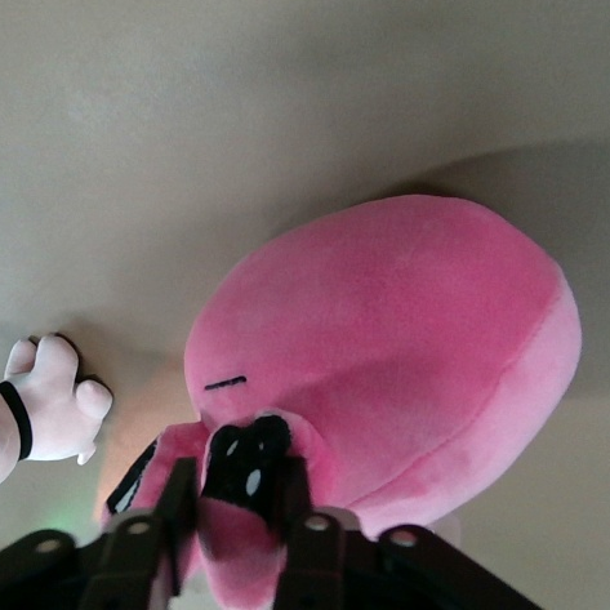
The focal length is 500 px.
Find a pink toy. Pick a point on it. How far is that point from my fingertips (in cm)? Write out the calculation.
Where the fingertips would meet: pixel (238, 484), depth ≈ 16.4 cm
Pink toy: pixel (392, 344), depth ≈ 18.5 cm
Forward = object depth − fingertip depth = 18.5 − 16.4 = 2.1 cm
Right of the fingertips ≈ 5.6 cm
Down from the fingertips ≈ -4.4 cm
Total distance = √(forward² + right² + down²) = √(2.1² + 5.6² + (-4.4)²) = 7.4 cm
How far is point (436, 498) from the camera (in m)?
0.173
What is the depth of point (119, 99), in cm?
30.7
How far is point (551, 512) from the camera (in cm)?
34.5
